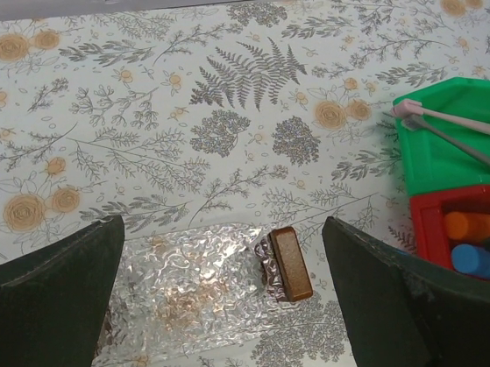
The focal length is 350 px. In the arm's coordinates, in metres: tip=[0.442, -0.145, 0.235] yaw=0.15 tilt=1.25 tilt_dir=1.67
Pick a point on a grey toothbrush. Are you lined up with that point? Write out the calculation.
Grey toothbrush: pixel (414, 123)
Where the gripper would land, going straight down: (195, 276)
Error right in the picture: about 0.232 m
Error up in the picture: about 0.162 m
Picture right, in the arm's axes = (cos(yaw), sin(yaw)) = (cos(0.15), sin(0.15)) = (0.989, 0.149)
Picture up, in the arm's axes = (-sin(yaw), cos(yaw)) = (-0.149, 0.989)
Move = error right * picture right + error up * picture up = 0.232 * (0.989, 0.149) + 0.162 * (-0.149, 0.989) = (0.205, 0.195) m
Target = tip + move = (0.442, -0.145) + (0.205, 0.195) = (0.647, 0.050) m
Distance to move = sqrt(0.205^2 + 0.195^2) = 0.283 m
Lined up (within 0.02 m)? 0.283 >= 0.02, so no
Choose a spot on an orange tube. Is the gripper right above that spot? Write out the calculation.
Orange tube: pixel (472, 228)
Where the gripper would land, going straight down: (195, 276)
Error right in the picture: about 0.266 m
Error up in the picture: about 0.043 m
Picture right, in the arm's axes = (cos(yaw), sin(yaw)) = (cos(0.15), sin(0.15)) = (0.989, 0.149)
Picture up, in the arm's axes = (-sin(yaw), cos(yaw)) = (-0.149, 0.989)
Move = error right * picture right + error up * picture up = 0.266 * (0.989, 0.149) + 0.043 * (-0.149, 0.989) = (0.257, 0.082) m
Target = tip + move = (0.442, -0.145) + (0.257, 0.082) = (0.699, -0.063) m
Distance to move = sqrt(0.257^2 + 0.082^2) = 0.270 m
Lined up (within 0.02 m)? 0.270 >= 0.02, so no
